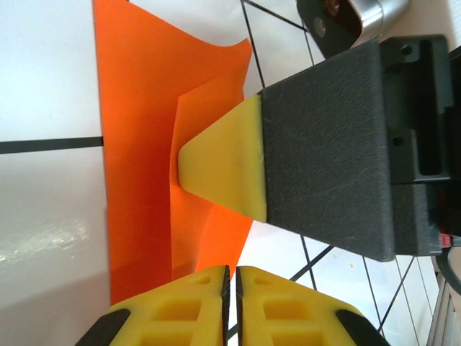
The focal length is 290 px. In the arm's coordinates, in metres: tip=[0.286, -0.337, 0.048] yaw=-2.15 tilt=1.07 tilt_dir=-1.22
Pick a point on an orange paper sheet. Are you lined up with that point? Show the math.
Orange paper sheet: at (153, 64)
Going straight down, the gripper lands at: (163, 276)
Gap right in the picture ~ -0.017 m
Gap up in the picture ~ 0.097 m
Picture right, in the arm's axes = (cos(yaw), sin(yaw)) = (cos(-2.15), sin(-2.15)) = (-0.547, -0.837)
Picture up, in the arm's axes = (-sin(yaw), cos(yaw)) = (0.837, -0.547)
Move = gap right * picture right + gap up * picture up = -0.017 * (-0.547, -0.837) + 0.097 * (0.837, -0.547) = (0.090, -0.039) m
Goal = tip + move = (0.286, -0.337) + (0.090, -0.039) = (0.376, -0.376) m
Distance to move = sqrt(0.090**2 + (-0.039)**2) = 0.098 m
Lined up (within 0.02 m)? 0.098 >= 0.02, so no
